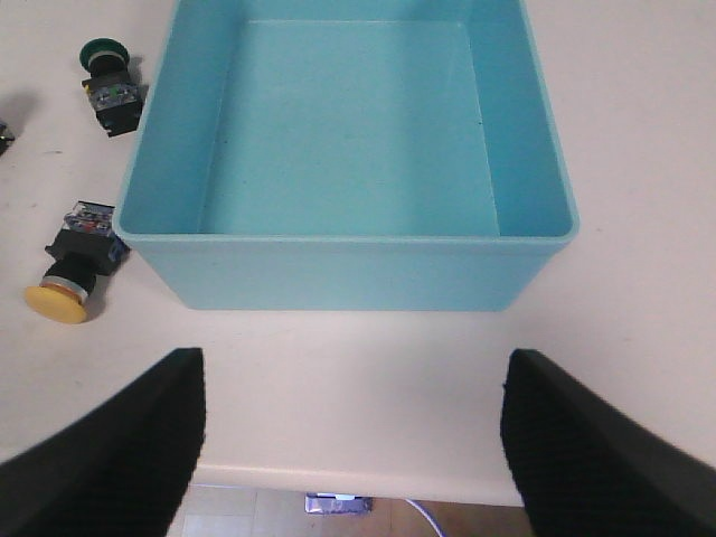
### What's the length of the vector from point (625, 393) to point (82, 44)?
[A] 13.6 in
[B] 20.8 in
B

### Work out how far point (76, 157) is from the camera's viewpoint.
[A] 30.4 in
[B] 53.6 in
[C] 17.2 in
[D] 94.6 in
C

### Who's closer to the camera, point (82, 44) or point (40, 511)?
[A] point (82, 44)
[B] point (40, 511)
B

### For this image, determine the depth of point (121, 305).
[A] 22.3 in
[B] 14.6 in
B

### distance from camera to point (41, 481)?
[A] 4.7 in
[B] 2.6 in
B

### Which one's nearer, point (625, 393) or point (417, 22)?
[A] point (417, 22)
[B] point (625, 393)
B

